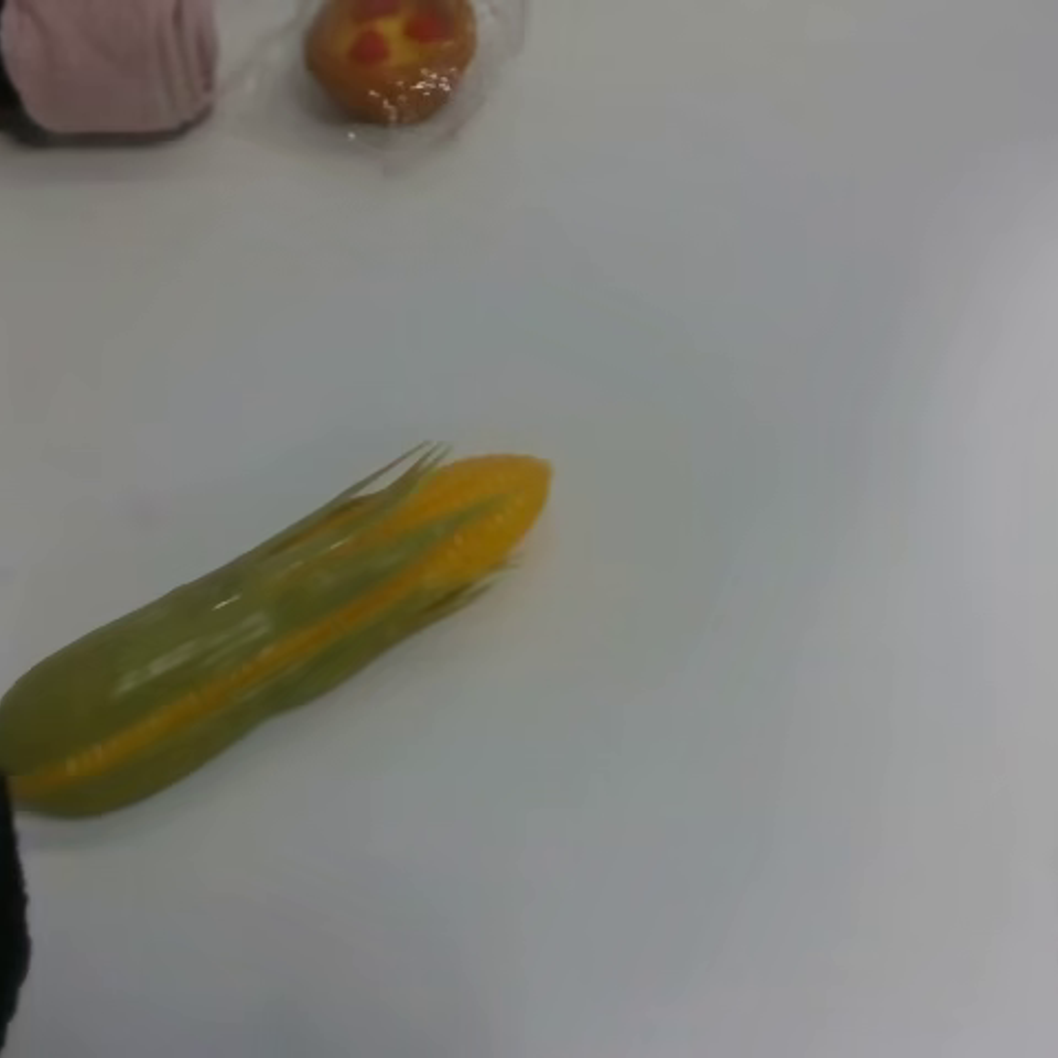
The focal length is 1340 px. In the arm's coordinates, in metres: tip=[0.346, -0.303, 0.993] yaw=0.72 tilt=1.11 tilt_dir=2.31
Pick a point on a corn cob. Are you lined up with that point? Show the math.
Corn cob: pixel (261, 629)
Going straight down, the gripper lands: below the image
Error right in the image ≈ -0.080 m
Error up in the image ≈ 0.179 m
Image right, in the arm's axes = (cos(yaw), sin(yaw)) = (cos(0.72), sin(0.72)) = (0.752, 0.659)
Image up, in the arm's axes = (-sin(yaw), cos(yaw)) = (-0.659, 0.752)
Move = error right × image right + error up × image up = -0.080 × (0.752, 0.659) + 0.179 × (-0.659, 0.752) = (-0.178, 0.082) m
New position = tip + move = (0.346, -0.303) + (-0.178, 0.082) = (0.168, -0.221) m
Distance to move = √((-0.178)² + 0.082²) = 0.196 m
Lined up (within 0.02 m)? 0.196 ≥ 0.02, so no
